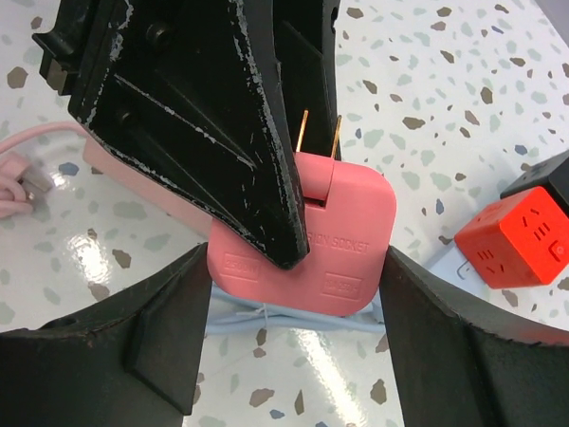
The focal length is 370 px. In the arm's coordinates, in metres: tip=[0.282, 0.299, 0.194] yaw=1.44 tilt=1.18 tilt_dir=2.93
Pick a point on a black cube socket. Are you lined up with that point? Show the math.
Black cube socket: at (567, 175)
Spot straight below the gripper: (296, 254)
Error right in the image ≈ 0.244 m
Error up in the image ≈ 0.090 m
Image right, in the arm's axes = (cos(yaw), sin(yaw)) = (cos(1.44), sin(1.44)) = (0.130, 0.991)
Image up, in the arm's axes = (-sin(yaw), cos(yaw)) = (-0.991, 0.130)
Move = error right * image right + error up * image up = 0.244 * (0.130, 0.991) + 0.090 * (-0.991, 0.130) = (-0.057, 0.254) m
Target = tip + move = (0.282, 0.299) + (-0.057, 0.254) = (0.225, 0.553) m
Length of the move = sqrt((-0.057)^2 + 0.254^2) = 0.260 m
Lined up (within 0.02 m)? 0.260 >= 0.02, so no
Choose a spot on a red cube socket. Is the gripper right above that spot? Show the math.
Red cube socket: at (521, 241)
Spot straight below the gripper: (296, 254)
Error right in the image ≈ 0.189 m
Error up in the image ≈ 0.032 m
Image right, in the arm's axes = (cos(yaw), sin(yaw)) = (cos(1.44), sin(1.44)) = (0.130, 0.991)
Image up, in the arm's axes = (-sin(yaw), cos(yaw)) = (-0.991, 0.130)
Move = error right * image right + error up * image up = 0.189 * (0.130, 0.991) + 0.032 * (-0.991, 0.130) = (-0.007, 0.191) m
Target = tip + move = (0.282, 0.299) + (-0.007, 0.191) = (0.275, 0.490) m
Length of the move = sqrt((-0.007)^2 + 0.191^2) = 0.191 m
Lined up (within 0.02 m)? 0.191 >= 0.02, so no
